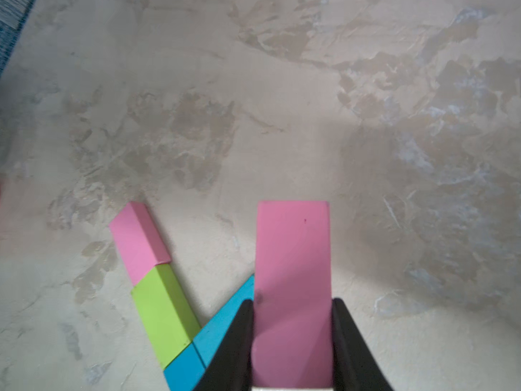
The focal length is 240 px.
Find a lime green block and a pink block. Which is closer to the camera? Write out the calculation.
Lime green block: pixel (170, 322), depth ≈ 17.3 cm
Pink block: pixel (292, 341), depth ≈ 9.0 cm
Comparison: 9.0 < 17.3
Closer to the camera: pink block
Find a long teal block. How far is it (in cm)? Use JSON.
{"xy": [208, 338], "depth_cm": 16.2}
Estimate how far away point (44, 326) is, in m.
0.228
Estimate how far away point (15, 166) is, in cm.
29.9
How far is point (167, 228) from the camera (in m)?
0.209
